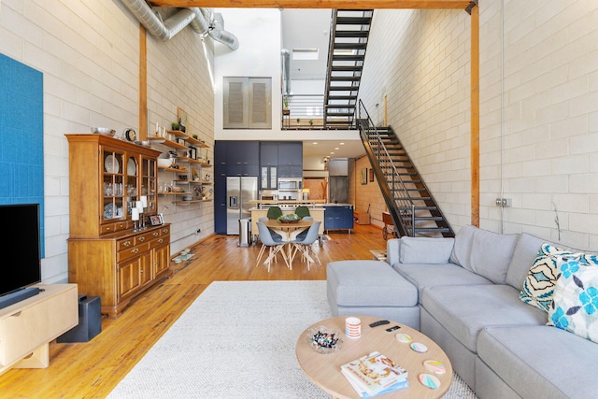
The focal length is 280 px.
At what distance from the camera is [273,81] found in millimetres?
8266

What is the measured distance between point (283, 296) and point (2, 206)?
259 centimetres

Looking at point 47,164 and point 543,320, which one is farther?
point 47,164

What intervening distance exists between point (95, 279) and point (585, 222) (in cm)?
451

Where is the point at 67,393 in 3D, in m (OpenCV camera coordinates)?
(-1.48, 1.24, 1.78)

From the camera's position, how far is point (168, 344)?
232 cm

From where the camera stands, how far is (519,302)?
1949mm

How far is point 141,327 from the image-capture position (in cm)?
263

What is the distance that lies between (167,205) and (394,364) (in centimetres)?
491

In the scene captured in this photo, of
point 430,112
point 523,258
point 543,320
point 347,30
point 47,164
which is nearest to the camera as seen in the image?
point 543,320

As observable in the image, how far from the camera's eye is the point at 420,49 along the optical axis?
556 centimetres

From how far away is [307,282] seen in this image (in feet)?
12.7

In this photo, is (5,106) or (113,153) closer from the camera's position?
(5,106)

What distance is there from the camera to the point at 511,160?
3.12 m

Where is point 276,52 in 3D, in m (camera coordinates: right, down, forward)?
(-0.68, -4.33, 8.22)

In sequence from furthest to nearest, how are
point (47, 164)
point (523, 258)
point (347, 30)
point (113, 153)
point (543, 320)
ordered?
point (347, 30) → point (113, 153) → point (47, 164) → point (523, 258) → point (543, 320)

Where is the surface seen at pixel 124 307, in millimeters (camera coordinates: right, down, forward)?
(-1890, 1176, 3020)

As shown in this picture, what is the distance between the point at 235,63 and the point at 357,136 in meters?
4.20

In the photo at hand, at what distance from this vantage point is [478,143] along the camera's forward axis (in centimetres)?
366

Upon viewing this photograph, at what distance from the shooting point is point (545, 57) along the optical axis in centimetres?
264

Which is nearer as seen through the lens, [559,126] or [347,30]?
[559,126]

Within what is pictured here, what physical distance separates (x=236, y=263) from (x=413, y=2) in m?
4.87

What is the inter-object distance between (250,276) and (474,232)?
3008mm
